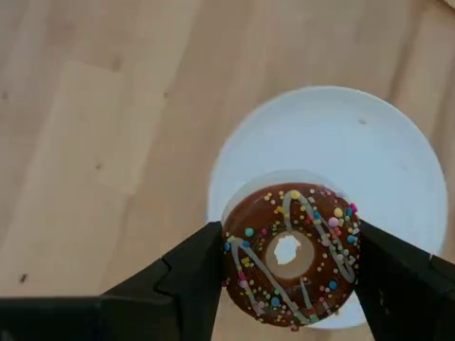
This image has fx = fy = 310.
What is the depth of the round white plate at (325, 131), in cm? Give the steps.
Physical size ≈ 18.4 cm
Opposite edges: (223, 146), (443, 178)
Size in the image = √((443 - 223)² + (178 - 146)²) = 222 px
Depth = focal length · physical size / size in the image = 310 · 18.4 / 222 = 25.7 cm
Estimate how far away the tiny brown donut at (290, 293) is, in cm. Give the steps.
Physical size ≈ 4.0 cm
Opposite edges: (225, 256), (358, 256)
Size in the image = 358 - 225 = 133 px
Depth = focal length · physical size / size in the image = 310 · 4.0 / 133 = 9.3 cm
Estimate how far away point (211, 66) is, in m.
0.269
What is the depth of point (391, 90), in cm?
27.7
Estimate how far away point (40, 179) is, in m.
0.258
